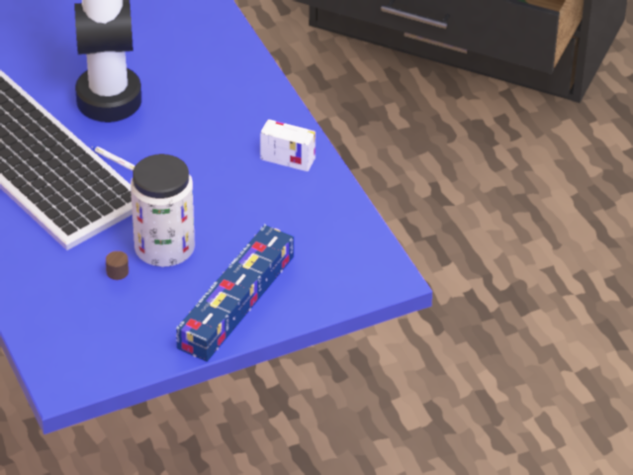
**Find the depth of the pen located at x=113, y=157.**
Approx. 303 cm.

**distance the box located at x=288, y=145 and the jar located at x=162, y=210**
Approx. 26 cm.

**the jar located at x=162, y=210 further from lens than the point at x=279, y=16
Reply YES or NO.**
NO.

**what depth is the point at x=120, y=87 at**
Approx. 308 cm.

**From where this photo was taken, how far away is the box located at x=288, y=145?**
Approx. 301 cm.

**how far is the pen located at x=113, y=157 from the point at x=279, y=16 in real life**
Approx. 167 cm.

**How far is the point at x=233, y=235 to the point at x=291, y=127?**
Approx. 18 cm.

